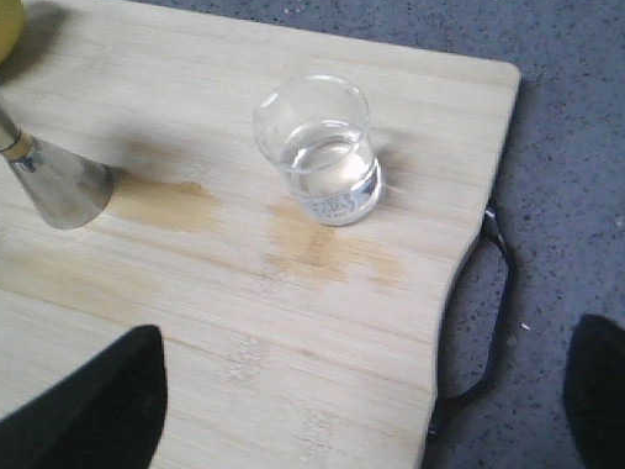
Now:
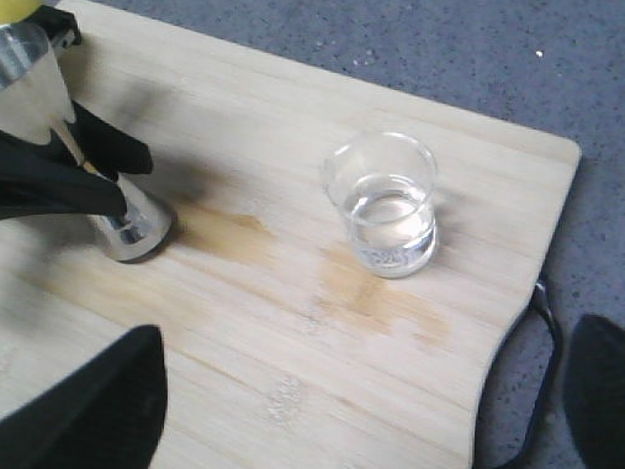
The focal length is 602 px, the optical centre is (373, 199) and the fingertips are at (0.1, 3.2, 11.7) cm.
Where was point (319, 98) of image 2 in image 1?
[250, 51]
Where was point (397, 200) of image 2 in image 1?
[337, 146]
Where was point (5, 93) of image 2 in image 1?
out of view
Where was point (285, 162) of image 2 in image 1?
[222, 122]
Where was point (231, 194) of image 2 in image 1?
[169, 162]
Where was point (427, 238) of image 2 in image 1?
[370, 180]
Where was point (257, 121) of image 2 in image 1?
[188, 84]
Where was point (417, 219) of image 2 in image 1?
[358, 161]
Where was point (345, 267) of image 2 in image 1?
[294, 221]
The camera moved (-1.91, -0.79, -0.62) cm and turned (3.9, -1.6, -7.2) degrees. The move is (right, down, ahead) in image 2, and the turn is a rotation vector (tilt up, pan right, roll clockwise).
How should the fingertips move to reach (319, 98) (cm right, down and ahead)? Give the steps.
Same point in image 1: (250, 51)
Lens distortion: small
With the camera's turn undone = (250, 51) rotated by (-3.9, 1.6, 7.2) degrees = (286, 81)
Disparity in x = 286 - 319 = -33 px
Pixels from centre = 286 - 373 = -87 px
Depth = (focal length * move right - pixels from centre * move ahead) / disparity = (602 * (-1.91) - (-87) * (-0.62)) / (-33) = (-1149.82 - 53.94) / (-33) = -1203.76 / (-33) = 36.5 cm
Right of the camera = (x - centre x) * depth / focal length = (319 - 373) * 36.5 / 602 = -3.3 cm
Down from the camera = (y - centre y) * depth / focal length = (98 - 199) * 36.5 / 602 = -6.1 cm
Offset = (right, down, depth) - fingertips = (-3.3, -6.1, 36.5) - (0.1, 3.2, 11.7) = (-3.4, -9.3, 24.8) cm
Between the fingers? no
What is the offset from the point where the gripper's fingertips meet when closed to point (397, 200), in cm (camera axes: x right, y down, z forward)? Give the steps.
Same point in image 1: (337, 146)
Lens distortion: small
With the camera's turn undone = (337, 146) rotated by (-3.9, 1.6, 7.2) degrees = (358, 184)
Disparity in x = 358 - 397 = -39 px
Pixels from centre = 358 - 373 = -15 px
Depth = (focal length * move right - pixels from centre * move ahead) / disparity = (602 * (-1.91) - (-15) * (-0.62)) / (-39) = (-1149.82 - 9.3) / (-39) = -1159.12 / (-39) = 29.7 cm
Right of the camera = (x - centre x) * depth / focal length = (397 - 373) * 29.7 / 602 = 1.2 cm
Down from the camera = (y - centre y) * depth / focal length = (200 - 199) * 29.7 / 602 = 0.0 cm
Offset = (right, down, depth) - fingertips = (1.2, 0.0, 29.7) - (0.1, 3.2, 11.7) = (1.1, -3.2, 18.0) cm
Between the fingers? no
